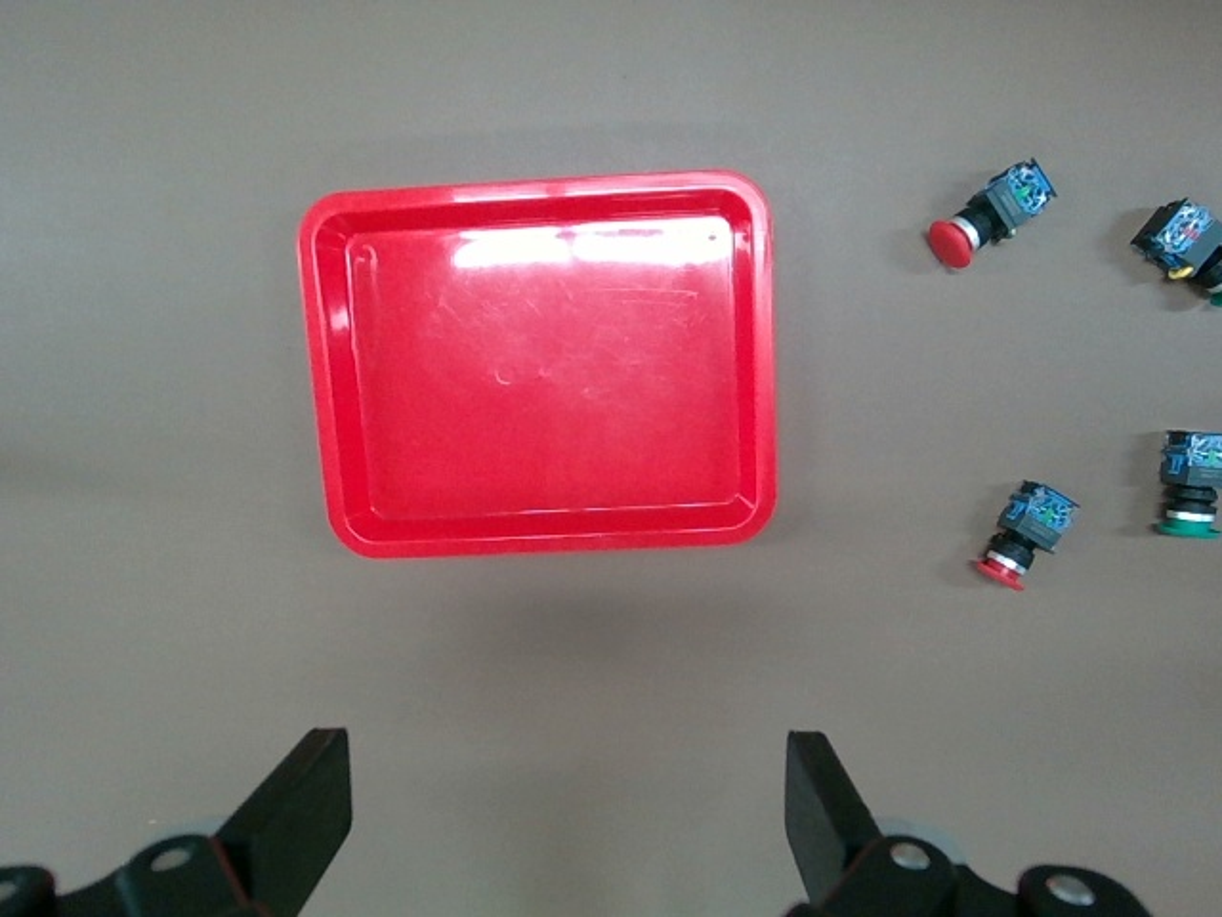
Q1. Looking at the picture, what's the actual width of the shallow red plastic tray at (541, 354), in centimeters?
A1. 32.7cm

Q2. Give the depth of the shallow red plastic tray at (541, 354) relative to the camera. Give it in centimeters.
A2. 55.1cm

